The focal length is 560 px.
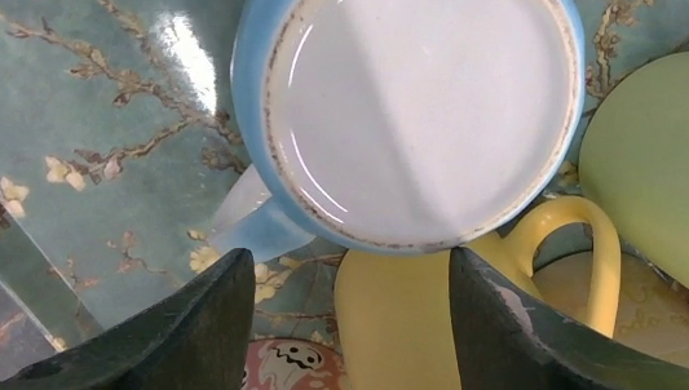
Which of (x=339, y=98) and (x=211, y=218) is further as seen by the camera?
(x=211, y=218)

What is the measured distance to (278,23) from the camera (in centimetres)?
10.9

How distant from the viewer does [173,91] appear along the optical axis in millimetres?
202

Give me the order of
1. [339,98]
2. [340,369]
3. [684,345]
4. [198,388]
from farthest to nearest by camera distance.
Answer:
[340,369] > [684,345] > [339,98] > [198,388]

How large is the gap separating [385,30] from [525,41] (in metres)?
0.032

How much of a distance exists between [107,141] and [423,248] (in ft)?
0.432

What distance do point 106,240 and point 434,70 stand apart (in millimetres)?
161

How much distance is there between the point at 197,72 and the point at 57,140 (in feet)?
0.188

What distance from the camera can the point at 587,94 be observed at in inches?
8.63

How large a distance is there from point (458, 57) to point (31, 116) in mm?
159

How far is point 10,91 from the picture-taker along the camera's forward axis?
0.196 m

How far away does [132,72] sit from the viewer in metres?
0.198

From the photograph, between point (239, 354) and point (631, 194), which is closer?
point (239, 354)

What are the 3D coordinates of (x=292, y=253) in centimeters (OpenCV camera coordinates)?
(-2.1, 2.4, 23.5)

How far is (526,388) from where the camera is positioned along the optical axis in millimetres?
79

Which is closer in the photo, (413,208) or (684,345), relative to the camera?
(413,208)

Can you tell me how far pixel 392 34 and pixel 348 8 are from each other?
1.1cm

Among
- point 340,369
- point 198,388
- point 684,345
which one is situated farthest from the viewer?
point 340,369

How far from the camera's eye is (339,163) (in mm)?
123

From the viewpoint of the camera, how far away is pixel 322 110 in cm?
11.7

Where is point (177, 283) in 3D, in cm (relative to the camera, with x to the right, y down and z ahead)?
(-7.0, 3.7, 23.6)

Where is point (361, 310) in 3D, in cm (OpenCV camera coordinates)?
(0.6, 4.2, 20.4)

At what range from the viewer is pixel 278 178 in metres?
0.124
